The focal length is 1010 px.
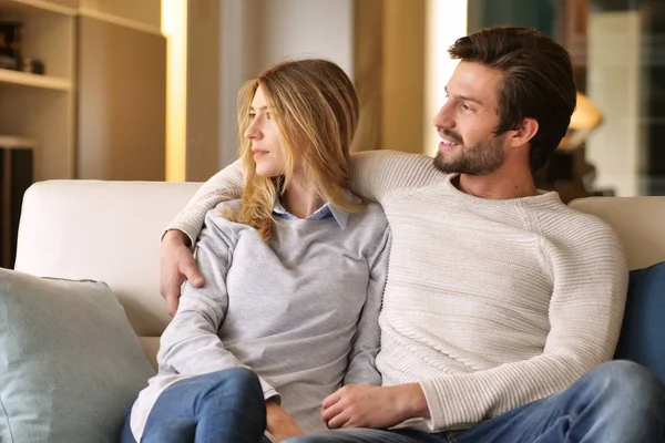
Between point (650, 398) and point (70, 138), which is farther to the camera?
point (70, 138)

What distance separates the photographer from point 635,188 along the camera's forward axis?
3.11m

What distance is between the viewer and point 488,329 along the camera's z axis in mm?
1847

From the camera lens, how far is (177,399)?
1548mm

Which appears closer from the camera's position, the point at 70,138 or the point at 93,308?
the point at 93,308

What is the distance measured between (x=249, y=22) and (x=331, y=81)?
3.67ft

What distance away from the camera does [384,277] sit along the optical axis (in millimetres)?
2002

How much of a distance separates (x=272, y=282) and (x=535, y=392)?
53 centimetres

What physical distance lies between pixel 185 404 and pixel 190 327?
12.1 inches

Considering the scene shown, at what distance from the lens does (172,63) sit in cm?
320

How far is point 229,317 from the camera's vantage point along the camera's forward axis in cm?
192

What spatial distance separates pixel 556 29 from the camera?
3004 millimetres

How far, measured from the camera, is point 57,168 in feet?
11.1

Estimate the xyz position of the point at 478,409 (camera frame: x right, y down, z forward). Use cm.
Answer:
(24, 31, 168)

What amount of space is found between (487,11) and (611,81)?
0.45 m

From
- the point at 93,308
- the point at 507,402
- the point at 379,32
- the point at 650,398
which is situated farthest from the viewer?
the point at 379,32

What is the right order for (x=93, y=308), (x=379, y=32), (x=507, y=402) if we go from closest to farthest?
(x=507, y=402) < (x=93, y=308) < (x=379, y=32)

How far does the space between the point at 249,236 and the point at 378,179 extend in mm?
306

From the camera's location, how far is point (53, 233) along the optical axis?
7.36 feet

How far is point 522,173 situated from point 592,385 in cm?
69

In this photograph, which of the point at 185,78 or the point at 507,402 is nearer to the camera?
the point at 507,402

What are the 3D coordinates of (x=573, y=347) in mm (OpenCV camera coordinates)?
(415, 216, 1739)

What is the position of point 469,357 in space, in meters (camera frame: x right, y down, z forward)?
(0.25, 0.25, 1.83)
